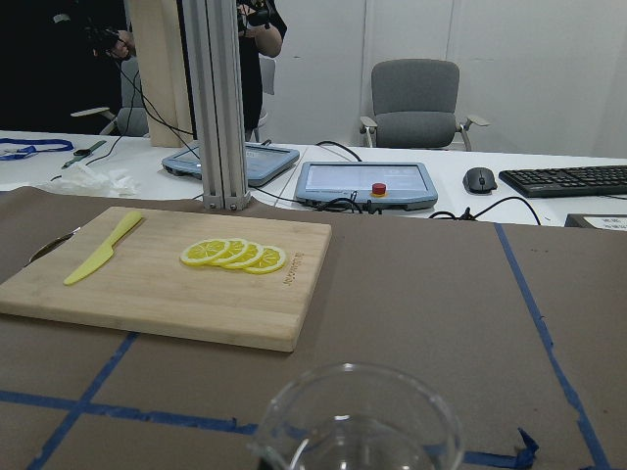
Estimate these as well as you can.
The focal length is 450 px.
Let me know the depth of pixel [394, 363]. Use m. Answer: Roughly 0.409m.
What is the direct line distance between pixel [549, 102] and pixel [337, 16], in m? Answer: Somewhere around 1.174m.
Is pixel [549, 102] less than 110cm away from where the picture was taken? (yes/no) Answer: No
